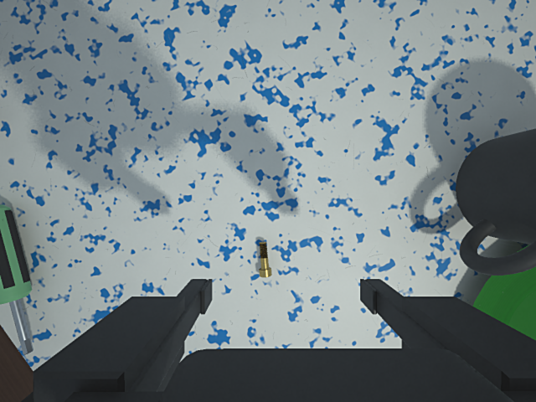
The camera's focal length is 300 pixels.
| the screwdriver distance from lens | 20.9 cm. |
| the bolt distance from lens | 22.0 cm. |
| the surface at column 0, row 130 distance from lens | 22.4 cm. |
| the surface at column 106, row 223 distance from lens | 22.6 cm. |
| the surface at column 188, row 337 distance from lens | 22.8 cm. |
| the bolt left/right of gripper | Left. |
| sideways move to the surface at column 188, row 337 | Left: 6.8 cm. |
